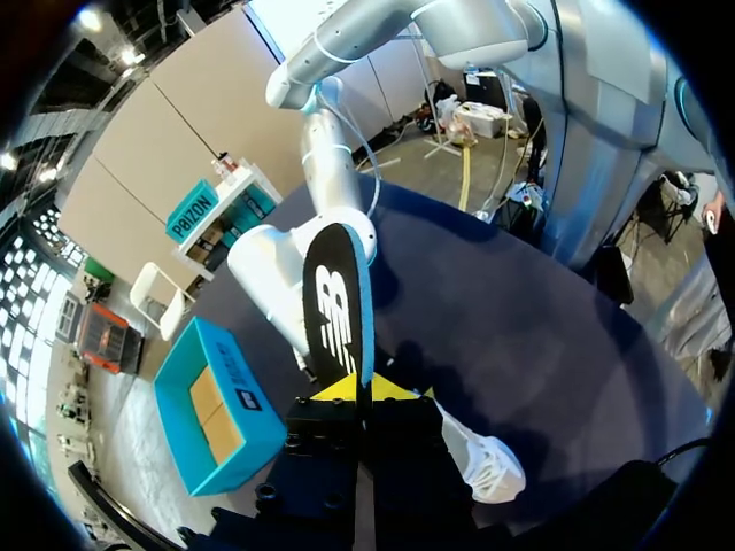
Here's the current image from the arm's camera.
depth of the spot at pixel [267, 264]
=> Roughly 30.2 cm.
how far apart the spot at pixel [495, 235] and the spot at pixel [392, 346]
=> That's roughly 33.2 cm.
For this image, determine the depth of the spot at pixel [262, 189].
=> The depth is 145.5 cm.
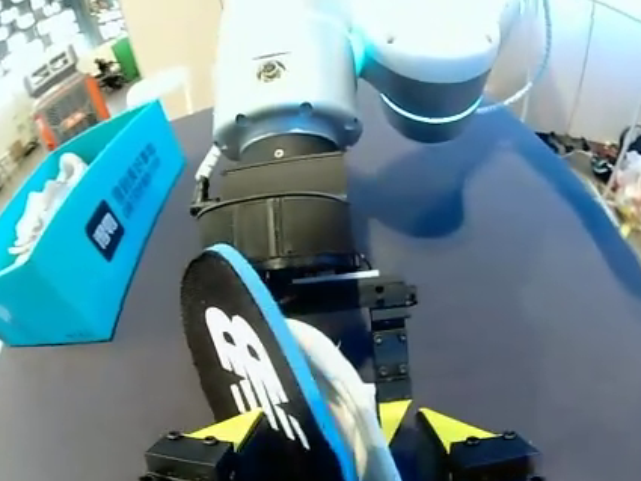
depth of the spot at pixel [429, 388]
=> Roughly 21.1 cm.
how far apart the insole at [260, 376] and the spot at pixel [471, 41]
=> That's roughly 22.4 cm.
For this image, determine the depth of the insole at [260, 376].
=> The depth is 10.2 cm.
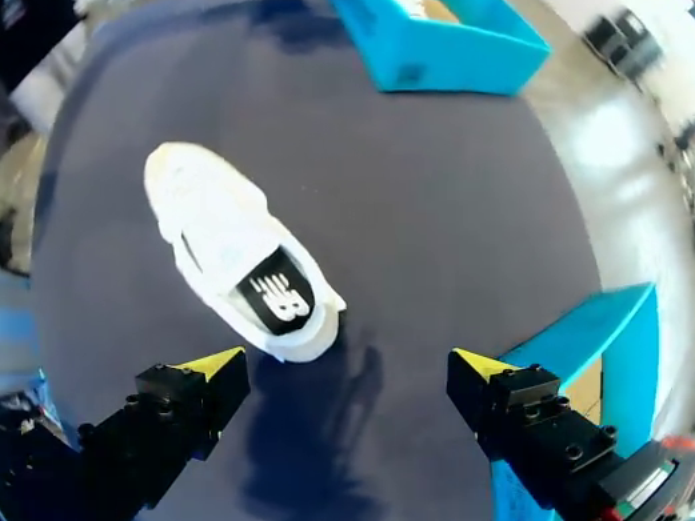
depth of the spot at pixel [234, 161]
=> Roughly 31.5 cm.
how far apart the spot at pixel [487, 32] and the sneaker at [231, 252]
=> That's roughly 41.3 cm.
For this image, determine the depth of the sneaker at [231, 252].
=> The depth is 20.5 cm.
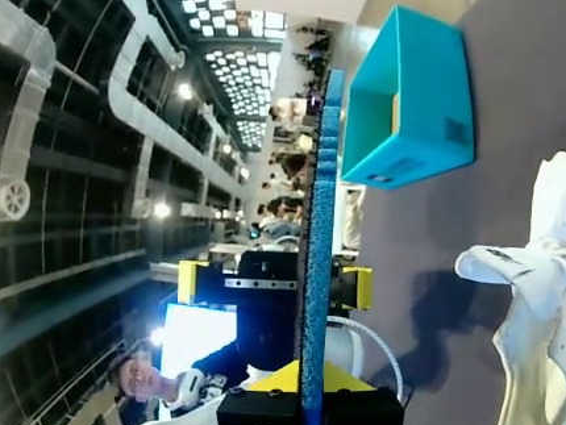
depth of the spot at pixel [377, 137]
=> Roughly 73.3 cm.
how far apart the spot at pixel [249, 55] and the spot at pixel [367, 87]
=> That's roughly 731.5 cm.
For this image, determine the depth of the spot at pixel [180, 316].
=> The depth is 182.6 cm.
